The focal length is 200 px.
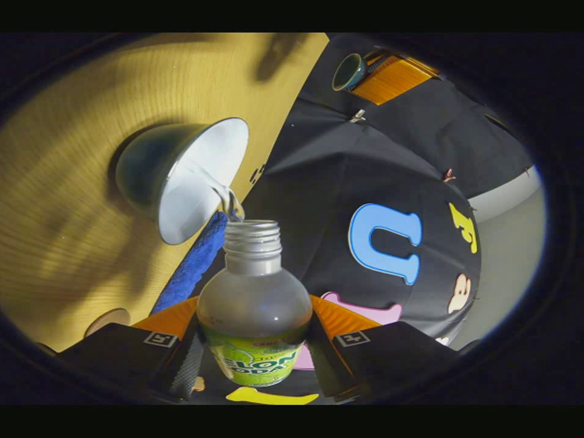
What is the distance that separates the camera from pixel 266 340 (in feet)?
0.257

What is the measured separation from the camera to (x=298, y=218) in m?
0.573

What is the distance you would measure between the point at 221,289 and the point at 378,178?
57.4cm

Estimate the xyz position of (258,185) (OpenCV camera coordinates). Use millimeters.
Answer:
(-105, -121, 603)

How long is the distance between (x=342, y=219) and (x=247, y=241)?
503 mm

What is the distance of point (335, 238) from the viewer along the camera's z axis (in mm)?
550

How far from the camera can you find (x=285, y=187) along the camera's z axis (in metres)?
0.599

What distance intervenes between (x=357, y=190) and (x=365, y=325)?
52.5 cm

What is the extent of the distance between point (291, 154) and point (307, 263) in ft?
1.227

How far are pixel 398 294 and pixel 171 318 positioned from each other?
2.017 ft

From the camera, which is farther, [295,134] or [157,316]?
[295,134]

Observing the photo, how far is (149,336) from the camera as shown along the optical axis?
54 mm

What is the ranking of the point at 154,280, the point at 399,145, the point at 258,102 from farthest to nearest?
the point at 399,145
the point at 258,102
the point at 154,280

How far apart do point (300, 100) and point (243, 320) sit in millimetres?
681

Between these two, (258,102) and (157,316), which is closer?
(157,316)

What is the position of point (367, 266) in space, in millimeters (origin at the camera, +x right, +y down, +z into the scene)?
(223, 149, 514)

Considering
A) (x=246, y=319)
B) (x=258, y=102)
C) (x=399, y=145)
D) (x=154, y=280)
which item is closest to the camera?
(x=246, y=319)

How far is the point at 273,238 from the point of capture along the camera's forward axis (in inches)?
3.82

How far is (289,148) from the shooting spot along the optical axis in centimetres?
58.1

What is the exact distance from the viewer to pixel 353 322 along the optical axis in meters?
0.093

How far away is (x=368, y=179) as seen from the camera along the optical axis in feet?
1.795

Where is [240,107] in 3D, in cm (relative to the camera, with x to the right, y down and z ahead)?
(-5.8, -16.3, 20.4)

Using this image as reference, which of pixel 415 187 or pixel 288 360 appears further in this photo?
pixel 415 187
